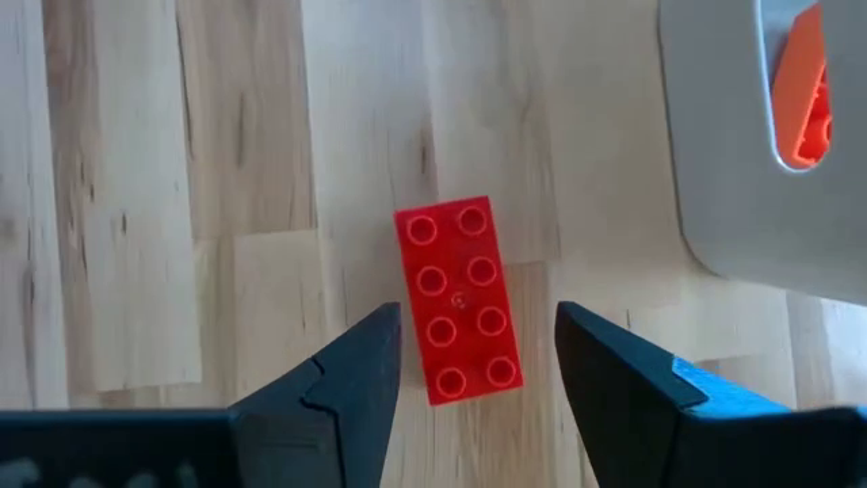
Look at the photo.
Wrist-cam up/down from the gripper axis toward the red block at pixel column 447, row 232 ... Up.
TCP approach distance the red block at pixel column 447, row 232 ... 32 mm.
the red block at pixel column 447, row 232 lateral offset from jaws ... Left: 9 mm.
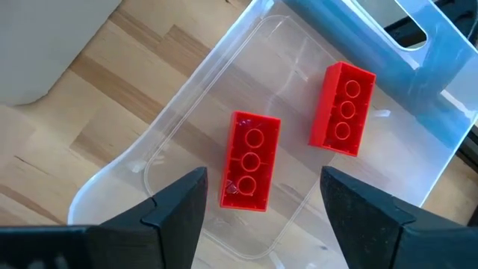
Wrist-cam up/down from the gripper axis toward the red block at pixel column 349, row 81 ... Up.
TCP approach distance the red block at pixel column 349, row 81 ... 85 mm.
the red block at pixel column 349, row 81 lateral offset from jaws ... Right: 68 mm.
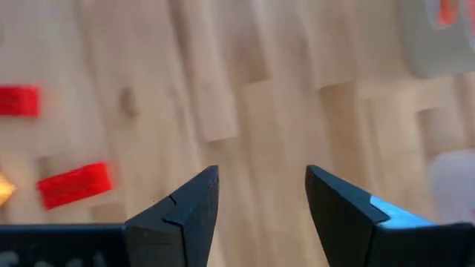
Wrist-cam up/down from the gripper axis toward the red block at pixel column 70, row 186 ... Down.
TCP approach distance the red block at pixel column 70, row 186 ... 106 mm.
the yellow-orange block at pixel column 7, row 188 lateral offset from jaws ... Left: 259 mm.
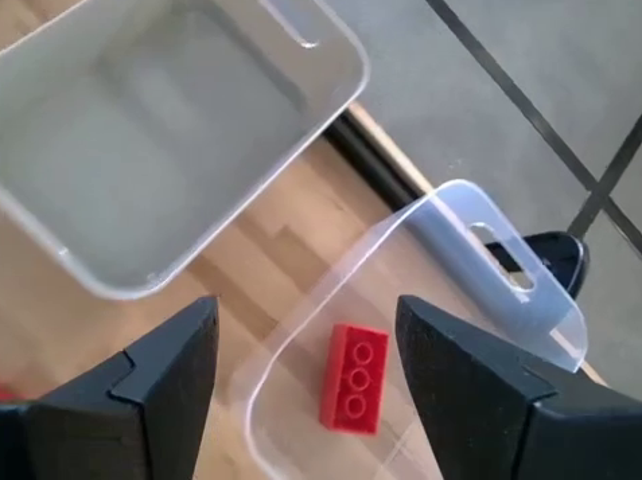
Wrist-cam up/down from the gripper axis toward the red block at pixel column 350, row 408 ... Down.
TCP approach distance the red block at pixel column 350, row 408 ... 122 mm.
the red block at pixel column 350, row 408 lateral offset from jaws ... Right: 40 mm.
